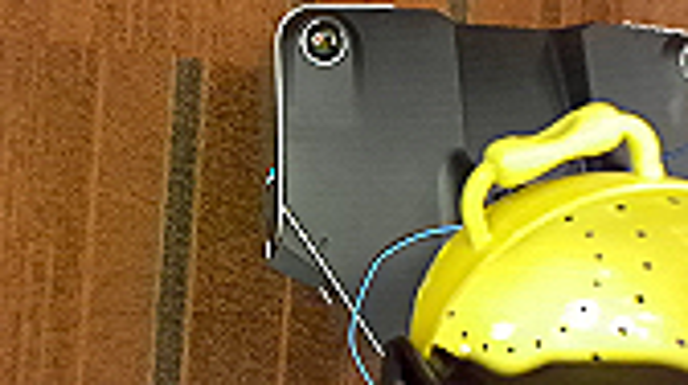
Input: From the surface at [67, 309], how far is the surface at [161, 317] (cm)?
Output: Straight line: 15.9 cm.
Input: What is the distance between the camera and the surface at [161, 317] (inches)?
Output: The camera is 27.0 in from the surface at [161, 317].
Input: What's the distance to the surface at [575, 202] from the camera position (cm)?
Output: It's about 12.0 cm away.
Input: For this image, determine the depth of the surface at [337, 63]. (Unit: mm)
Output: Looks like 453 mm.
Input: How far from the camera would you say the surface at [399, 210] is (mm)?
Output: The camera is 443 mm from the surface at [399, 210].
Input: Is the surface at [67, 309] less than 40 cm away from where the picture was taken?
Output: no
